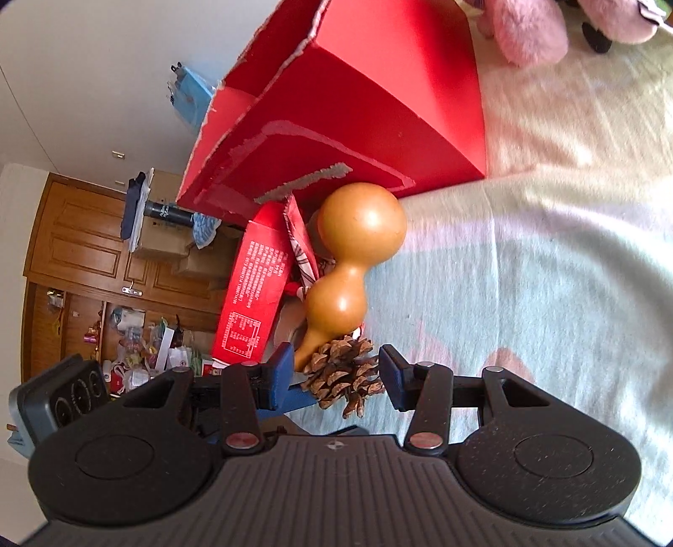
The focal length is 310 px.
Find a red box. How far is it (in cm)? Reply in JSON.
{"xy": [265, 259], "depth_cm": 21.8}
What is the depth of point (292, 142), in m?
0.154
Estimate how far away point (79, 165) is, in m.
1.256
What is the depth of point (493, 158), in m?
0.160
